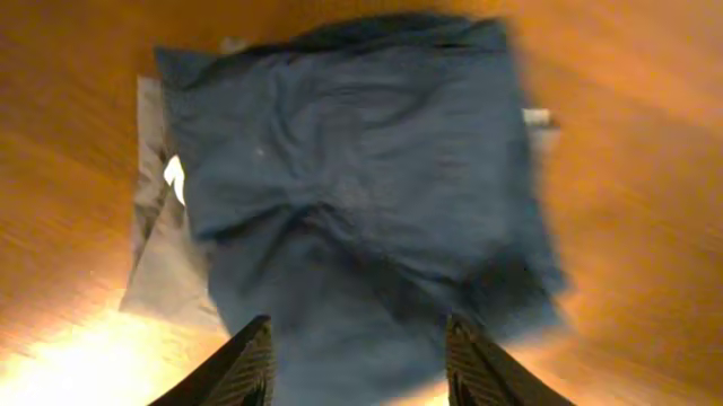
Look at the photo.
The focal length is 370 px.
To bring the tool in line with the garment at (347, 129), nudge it left.
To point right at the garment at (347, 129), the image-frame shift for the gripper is up.
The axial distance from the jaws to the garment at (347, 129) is 16.4 cm.
